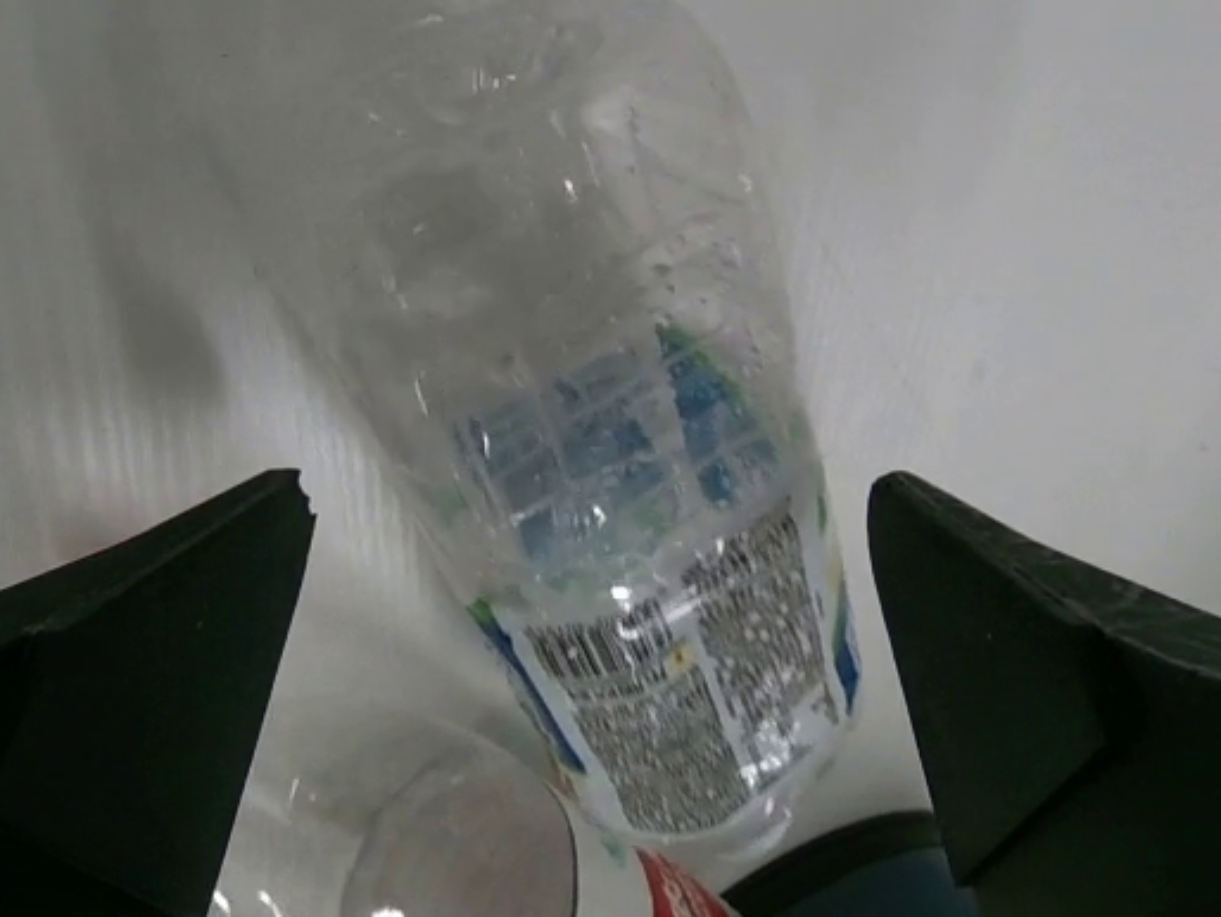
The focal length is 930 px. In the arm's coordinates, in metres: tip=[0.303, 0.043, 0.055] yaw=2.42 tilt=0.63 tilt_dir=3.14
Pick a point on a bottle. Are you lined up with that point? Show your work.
Bottle: at (523, 253)
Going straight down, the gripper lands at: (483, 374)
Error right in the picture ≈ 0.011 m
Error up in the picture ≈ 0.023 m
Picture right, in the arm's axes = (cos(yaw), sin(yaw)) = (cos(2.42), sin(2.42)) = (-0.751, 0.661)
Picture up, in the arm's axes = (-sin(yaw), cos(yaw)) = (-0.661, -0.751)
Move = error right × picture right + error up × picture up = 0.011 × (-0.751, 0.661) + 0.023 × (-0.661, -0.751) = (-0.023, -0.010) m
Target = tip + move = (0.303, 0.043) + (-0.023, -0.010) = (0.280, 0.033) m
Length of the move = √((-0.023)² + (-0.010)²) = 0.025 m
Lined up (within 0.02 m)? 0.025 ≥ 0.02, so no
